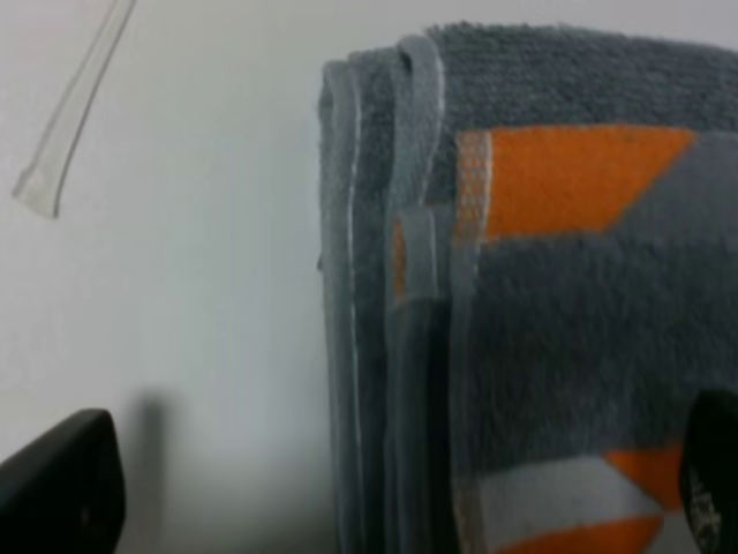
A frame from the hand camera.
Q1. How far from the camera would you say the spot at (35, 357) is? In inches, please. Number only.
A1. 5.3

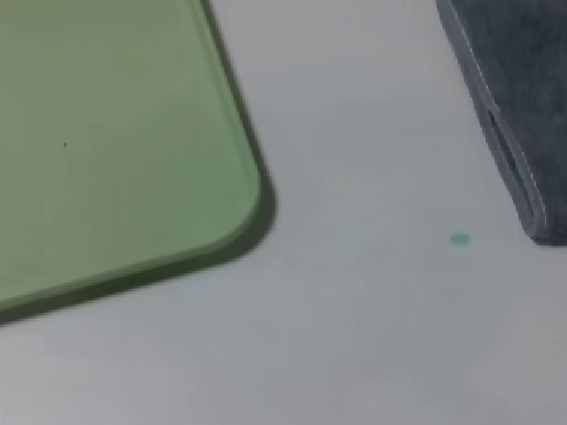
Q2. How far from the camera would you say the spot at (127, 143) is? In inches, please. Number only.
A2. 17.7

